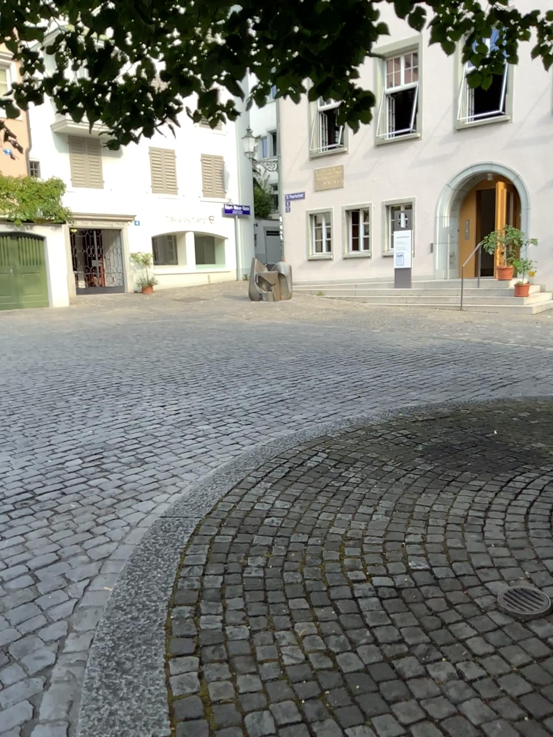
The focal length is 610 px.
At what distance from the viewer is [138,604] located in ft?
8.04

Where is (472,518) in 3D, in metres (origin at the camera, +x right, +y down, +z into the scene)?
(1.02, 0.80, 3.21)

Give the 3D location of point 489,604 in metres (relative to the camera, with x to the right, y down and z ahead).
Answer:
(0.85, 0.96, 2.44)

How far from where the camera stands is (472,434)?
4.71 metres

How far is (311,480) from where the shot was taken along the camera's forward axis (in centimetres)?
382

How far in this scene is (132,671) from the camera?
6.78 ft

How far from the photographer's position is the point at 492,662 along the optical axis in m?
2.11

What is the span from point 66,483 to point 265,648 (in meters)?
2.37

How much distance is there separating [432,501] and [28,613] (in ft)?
7.03

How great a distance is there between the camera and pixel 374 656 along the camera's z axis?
215cm

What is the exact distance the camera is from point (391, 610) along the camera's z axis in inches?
95.7

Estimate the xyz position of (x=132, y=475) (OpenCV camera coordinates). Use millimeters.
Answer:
(-1004, 752, 4219)

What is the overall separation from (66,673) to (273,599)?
0.82 m

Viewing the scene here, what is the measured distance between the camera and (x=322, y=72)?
373 centimetres

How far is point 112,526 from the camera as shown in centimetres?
341

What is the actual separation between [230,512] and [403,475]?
47.1 inches

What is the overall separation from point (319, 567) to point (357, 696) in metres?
0.82
